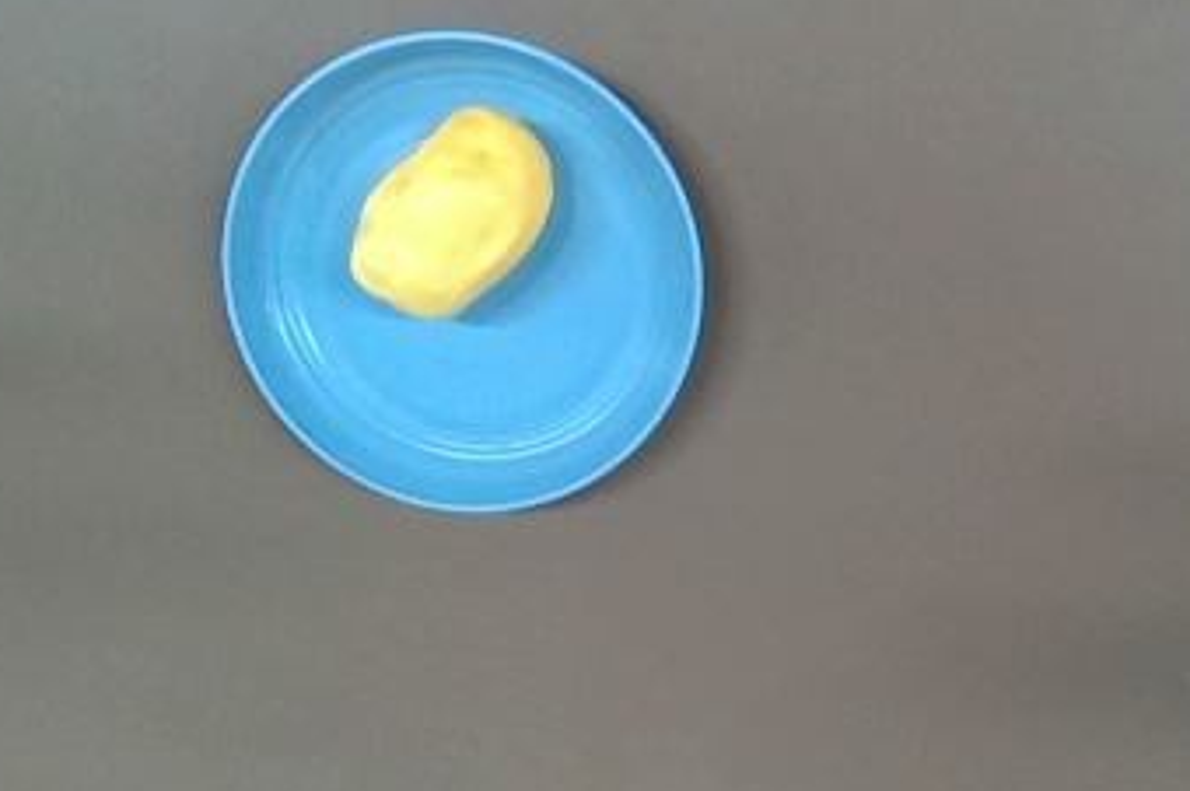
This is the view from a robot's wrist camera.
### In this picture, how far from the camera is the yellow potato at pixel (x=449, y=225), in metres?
0.53 metres

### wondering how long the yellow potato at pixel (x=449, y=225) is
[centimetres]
9 centimetres

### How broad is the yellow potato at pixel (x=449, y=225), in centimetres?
6 centimetres

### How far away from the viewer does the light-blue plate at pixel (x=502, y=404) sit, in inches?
23 inches

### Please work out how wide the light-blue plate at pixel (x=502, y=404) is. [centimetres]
20 centimetres

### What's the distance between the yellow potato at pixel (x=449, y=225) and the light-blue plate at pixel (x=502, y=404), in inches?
4 inches

